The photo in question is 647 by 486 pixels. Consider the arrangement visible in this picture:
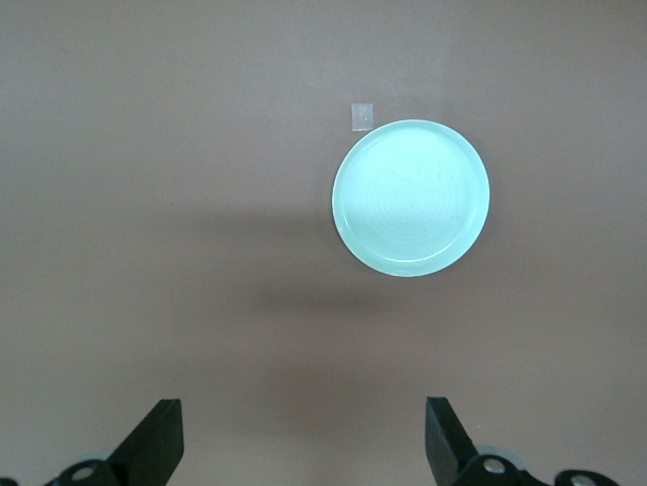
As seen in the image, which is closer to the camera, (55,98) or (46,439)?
(55,98)

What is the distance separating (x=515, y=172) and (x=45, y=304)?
0.619 metres

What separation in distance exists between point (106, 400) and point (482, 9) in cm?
68.1

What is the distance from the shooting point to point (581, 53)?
0.451m

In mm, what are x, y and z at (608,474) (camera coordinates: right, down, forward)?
(411, 334, 578)

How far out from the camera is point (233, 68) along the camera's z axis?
0.465 metres

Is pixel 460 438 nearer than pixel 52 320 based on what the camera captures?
Yes

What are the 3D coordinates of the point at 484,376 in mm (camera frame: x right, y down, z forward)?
(218, 181, 548)

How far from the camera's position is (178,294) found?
534mm

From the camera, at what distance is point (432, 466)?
138mm

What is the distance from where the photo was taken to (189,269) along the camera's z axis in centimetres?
52.5

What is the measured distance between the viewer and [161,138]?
485mm

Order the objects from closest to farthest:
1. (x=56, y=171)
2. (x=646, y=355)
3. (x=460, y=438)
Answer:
(x=460, y=438) < (x=56, y=171) < (x=646, y=355)

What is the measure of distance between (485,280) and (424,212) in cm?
12.2

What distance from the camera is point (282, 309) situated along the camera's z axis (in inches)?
21.06

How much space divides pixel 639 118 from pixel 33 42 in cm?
68.8

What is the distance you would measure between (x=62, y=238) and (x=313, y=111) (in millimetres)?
351

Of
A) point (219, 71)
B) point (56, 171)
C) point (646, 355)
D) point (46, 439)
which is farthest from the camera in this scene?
point (46, 439)

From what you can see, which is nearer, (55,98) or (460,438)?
(460,438)

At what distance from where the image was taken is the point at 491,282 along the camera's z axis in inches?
20.50

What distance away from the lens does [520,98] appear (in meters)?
0.465

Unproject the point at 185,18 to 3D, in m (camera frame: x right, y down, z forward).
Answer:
(-0.150, -0.244, 0.453)

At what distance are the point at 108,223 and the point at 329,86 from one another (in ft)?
1.037
